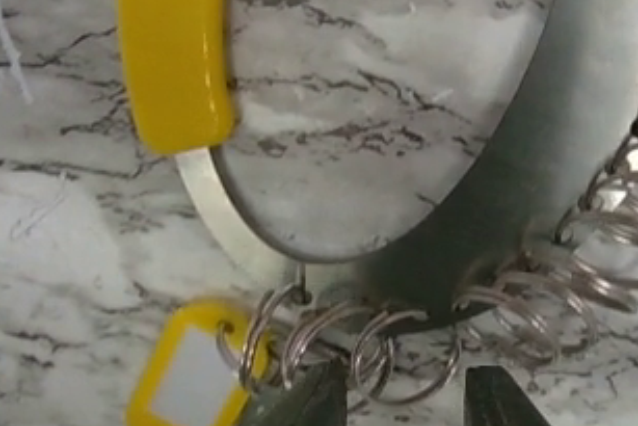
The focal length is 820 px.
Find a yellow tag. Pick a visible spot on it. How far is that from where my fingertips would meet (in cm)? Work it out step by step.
Where the fingertips would meet: pixel (404, 378), depth ≈ 14.9 cm
Yellow tag: pixel (185, 404), depth ≈ 17.9 cm
Forward = object depth − fingertip depth = 17.9 − 14.9 = 3.0 cm
Right of the fingertips ≈ -4.9 cm
Down from the fingertips ≈ 0.9 cm
Distance = √(forward² + right² + down²) = √(3.0² + (-4.9)² + 0.9²) = 5.8 cm
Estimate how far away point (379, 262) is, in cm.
15.9
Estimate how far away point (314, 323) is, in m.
0.161
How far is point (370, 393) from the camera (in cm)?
17.5
